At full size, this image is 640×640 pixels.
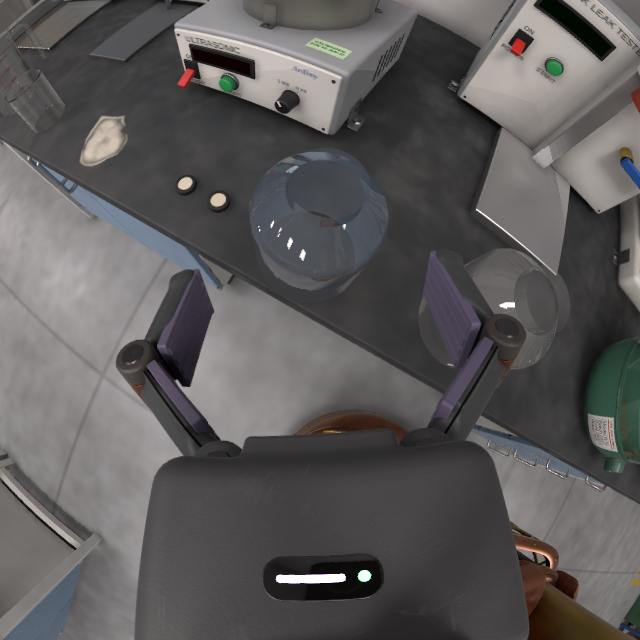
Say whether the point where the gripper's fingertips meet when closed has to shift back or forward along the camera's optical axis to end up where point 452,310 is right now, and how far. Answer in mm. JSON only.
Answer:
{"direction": "back", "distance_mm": 26}

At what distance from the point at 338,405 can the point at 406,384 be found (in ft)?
0.932

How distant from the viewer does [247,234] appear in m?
0.338

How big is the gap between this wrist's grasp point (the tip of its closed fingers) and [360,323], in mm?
211

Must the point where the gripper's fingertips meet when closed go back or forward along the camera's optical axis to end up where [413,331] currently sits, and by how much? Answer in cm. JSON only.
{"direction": "forward", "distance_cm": 21.1}

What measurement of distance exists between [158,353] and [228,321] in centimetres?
110.0

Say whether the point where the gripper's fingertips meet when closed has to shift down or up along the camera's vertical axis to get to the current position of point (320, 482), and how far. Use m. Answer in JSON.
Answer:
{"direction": "down", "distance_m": 0.046}

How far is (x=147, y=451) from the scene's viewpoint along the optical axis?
106.0cm

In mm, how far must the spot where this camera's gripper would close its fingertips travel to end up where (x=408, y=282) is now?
242

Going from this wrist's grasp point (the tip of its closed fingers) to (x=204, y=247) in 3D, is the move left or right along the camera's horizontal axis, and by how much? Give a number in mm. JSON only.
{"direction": "left", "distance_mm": 125}

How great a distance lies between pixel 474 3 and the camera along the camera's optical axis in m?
0.364

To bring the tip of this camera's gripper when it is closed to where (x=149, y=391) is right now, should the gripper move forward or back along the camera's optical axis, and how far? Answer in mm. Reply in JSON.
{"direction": "back", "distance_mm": 45}

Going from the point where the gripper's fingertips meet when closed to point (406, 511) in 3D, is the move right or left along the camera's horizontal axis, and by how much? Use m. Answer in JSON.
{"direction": "right", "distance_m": 0.016}

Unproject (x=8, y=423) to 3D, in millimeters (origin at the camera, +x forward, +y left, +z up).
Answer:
(960, 1503, -499)

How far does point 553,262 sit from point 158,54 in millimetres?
708

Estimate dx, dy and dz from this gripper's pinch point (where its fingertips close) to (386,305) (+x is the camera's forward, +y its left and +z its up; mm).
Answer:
(211, -75, -1)

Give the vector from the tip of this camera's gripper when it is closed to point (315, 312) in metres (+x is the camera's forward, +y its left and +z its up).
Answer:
(0.201, 0.003, -0.009)

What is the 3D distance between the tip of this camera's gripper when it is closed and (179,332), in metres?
0.060

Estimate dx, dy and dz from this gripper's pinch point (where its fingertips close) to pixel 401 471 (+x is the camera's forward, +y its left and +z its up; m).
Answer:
(-0.084, -0.016, -0.044)

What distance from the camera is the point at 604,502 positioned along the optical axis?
4.228 feet
